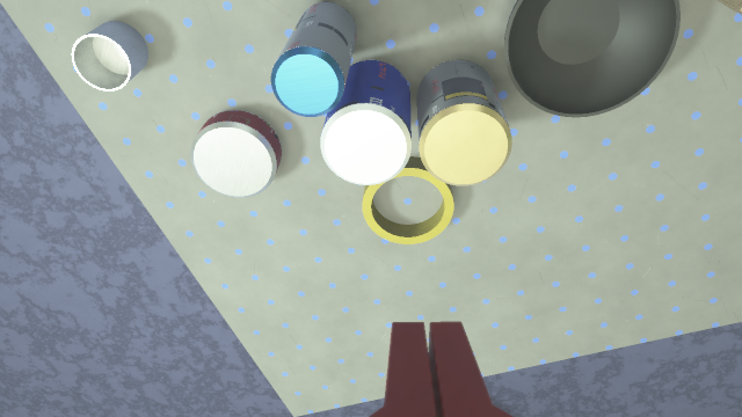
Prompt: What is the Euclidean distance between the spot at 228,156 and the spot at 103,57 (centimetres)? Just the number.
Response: 15

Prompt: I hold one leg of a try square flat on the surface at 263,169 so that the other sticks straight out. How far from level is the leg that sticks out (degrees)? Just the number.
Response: 90

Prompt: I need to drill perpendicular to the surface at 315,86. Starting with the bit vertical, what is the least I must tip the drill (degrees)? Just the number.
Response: 0

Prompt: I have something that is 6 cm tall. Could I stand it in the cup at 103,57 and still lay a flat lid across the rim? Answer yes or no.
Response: No.

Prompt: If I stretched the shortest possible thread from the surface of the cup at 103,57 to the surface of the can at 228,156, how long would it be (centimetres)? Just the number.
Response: 7

